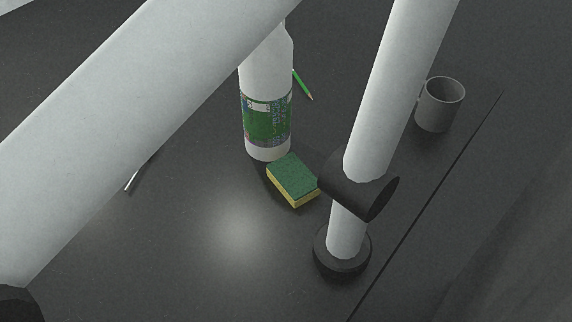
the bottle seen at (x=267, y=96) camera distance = 27 inches.
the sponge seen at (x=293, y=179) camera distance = 30 inches.
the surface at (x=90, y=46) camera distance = 40 inches.
